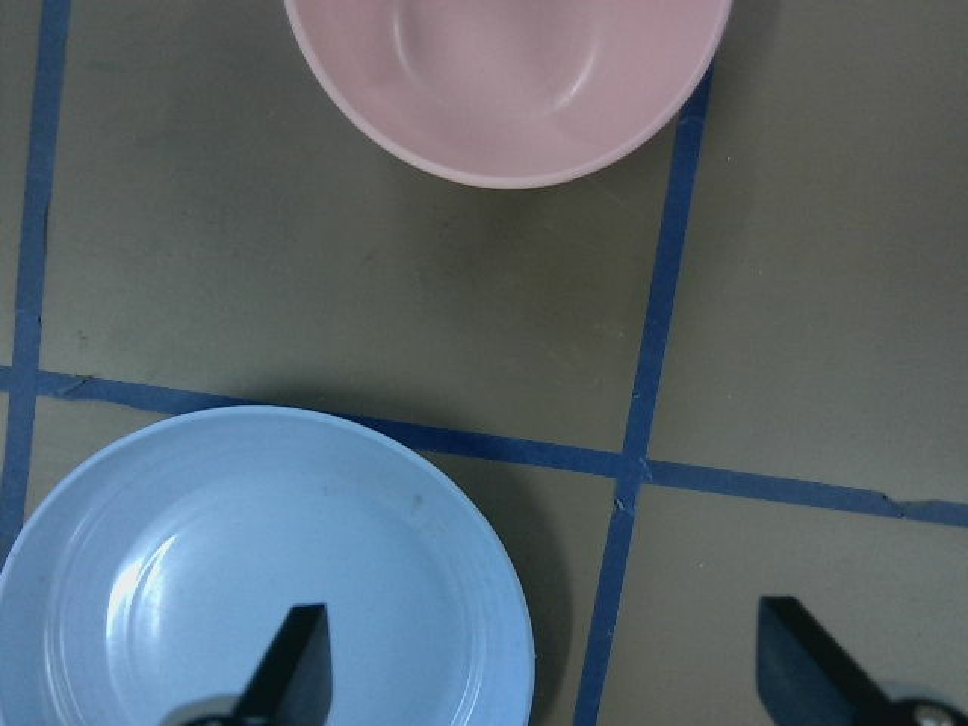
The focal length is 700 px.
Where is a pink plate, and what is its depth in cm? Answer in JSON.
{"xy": [508, 94], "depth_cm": 25.3}
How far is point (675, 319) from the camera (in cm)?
27.3
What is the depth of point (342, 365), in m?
0.271
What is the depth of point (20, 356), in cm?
26.6
